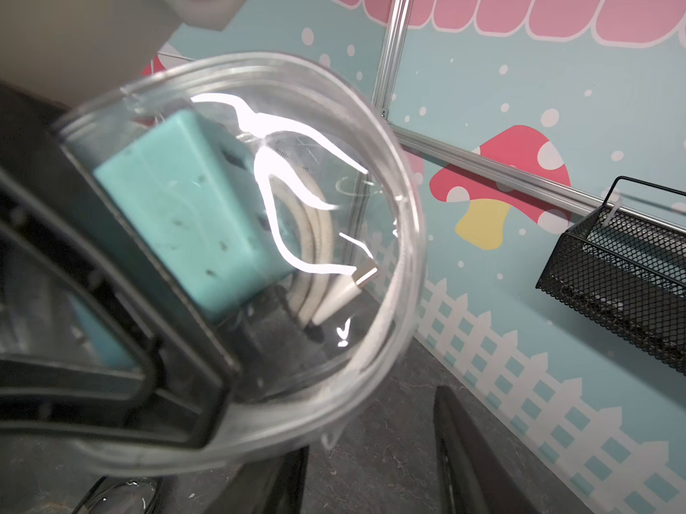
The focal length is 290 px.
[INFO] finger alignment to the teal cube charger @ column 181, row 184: 3.9 cm left; 7.2 cm up
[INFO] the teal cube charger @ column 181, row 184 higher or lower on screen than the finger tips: higher
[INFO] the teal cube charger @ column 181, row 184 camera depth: 5.9 cm
